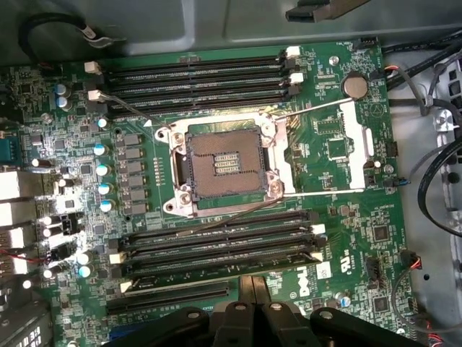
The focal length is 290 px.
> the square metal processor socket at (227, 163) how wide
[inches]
2.3 inches
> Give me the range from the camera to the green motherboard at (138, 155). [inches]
8.4 inches
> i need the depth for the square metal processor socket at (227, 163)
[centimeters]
22.5 centimeters
